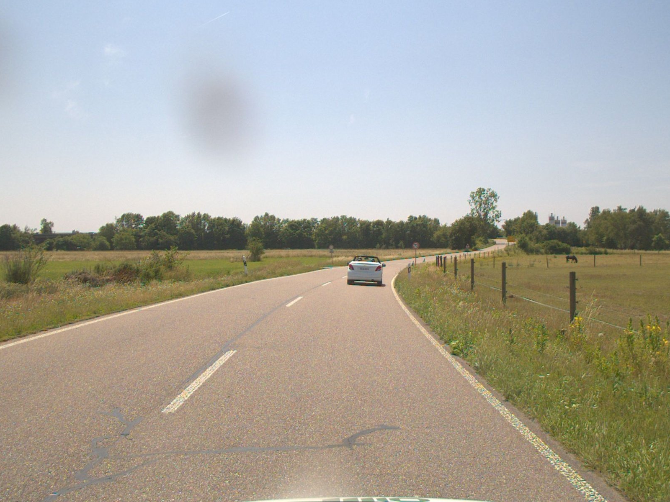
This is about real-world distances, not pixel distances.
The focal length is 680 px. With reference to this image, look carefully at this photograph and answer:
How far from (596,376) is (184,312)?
415 inches

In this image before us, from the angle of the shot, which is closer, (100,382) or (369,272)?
(100,382)

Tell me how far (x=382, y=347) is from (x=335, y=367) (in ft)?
6.96

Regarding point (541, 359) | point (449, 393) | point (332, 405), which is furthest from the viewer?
point (541, 359)

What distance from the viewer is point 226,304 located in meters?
18.2

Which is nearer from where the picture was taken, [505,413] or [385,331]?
[505,413]

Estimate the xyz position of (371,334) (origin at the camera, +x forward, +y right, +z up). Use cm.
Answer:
(1251, 68, -147)

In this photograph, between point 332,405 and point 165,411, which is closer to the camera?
point 165,411

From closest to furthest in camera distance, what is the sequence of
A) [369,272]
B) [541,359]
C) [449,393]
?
[449,393] < [541,359] < [369,272]

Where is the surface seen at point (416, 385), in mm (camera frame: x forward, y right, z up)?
(7709, 930, -1470)

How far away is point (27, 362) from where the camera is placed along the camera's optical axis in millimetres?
8797

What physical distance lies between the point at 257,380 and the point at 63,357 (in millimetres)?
3038

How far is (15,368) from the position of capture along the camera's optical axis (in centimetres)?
820

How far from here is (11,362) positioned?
8.55 meters

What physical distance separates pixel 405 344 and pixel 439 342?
2.08 ft

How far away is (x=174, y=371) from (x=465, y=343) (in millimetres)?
4295

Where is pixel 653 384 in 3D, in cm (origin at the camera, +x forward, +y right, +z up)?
(767, 362, -145)

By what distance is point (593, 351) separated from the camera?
383 inches

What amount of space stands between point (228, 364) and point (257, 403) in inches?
85.3

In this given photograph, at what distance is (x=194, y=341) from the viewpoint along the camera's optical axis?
11.1m

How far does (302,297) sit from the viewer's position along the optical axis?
21834mm

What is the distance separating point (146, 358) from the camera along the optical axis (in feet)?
30.6

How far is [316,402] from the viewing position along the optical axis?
6779mm
